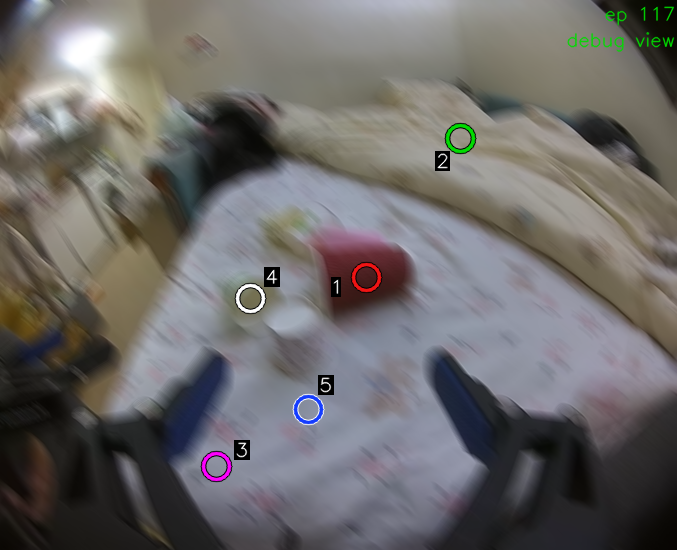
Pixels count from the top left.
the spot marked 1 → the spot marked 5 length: 168 millimetres
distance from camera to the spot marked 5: 252 millimetres
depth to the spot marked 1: 317 millimetres
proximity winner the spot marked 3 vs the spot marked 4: the spot marked 3
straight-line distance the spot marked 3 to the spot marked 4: 209 millimetres
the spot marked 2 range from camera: 680 millimetres
